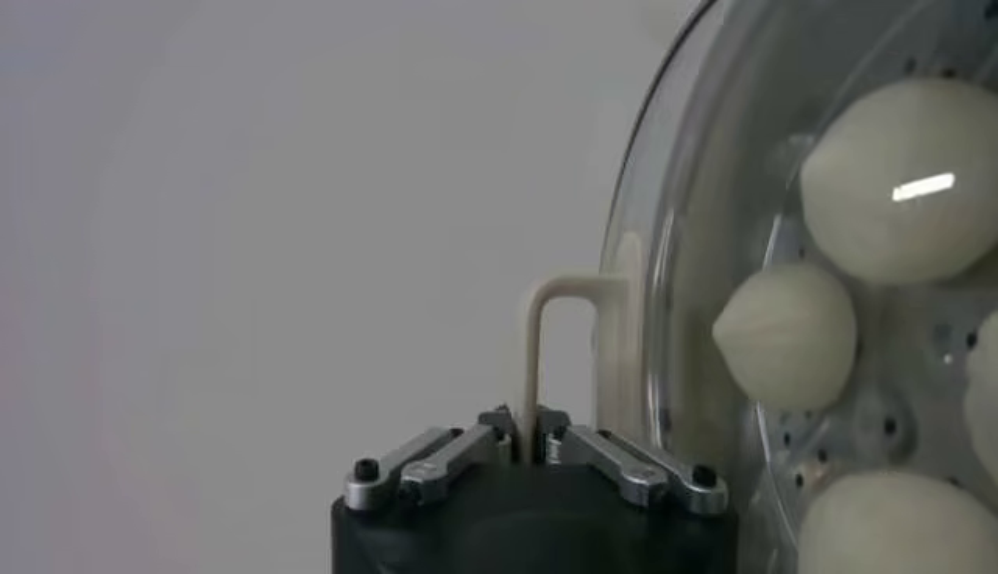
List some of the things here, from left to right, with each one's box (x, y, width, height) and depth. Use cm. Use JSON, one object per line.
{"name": "white bun", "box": [713, 264, 143, 146], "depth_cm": 25.3}
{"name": "white bun", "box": [798, 473, 200, 101], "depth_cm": 13.6}
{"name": "white bun", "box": [800, 80, 198, 204], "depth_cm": 19.4}

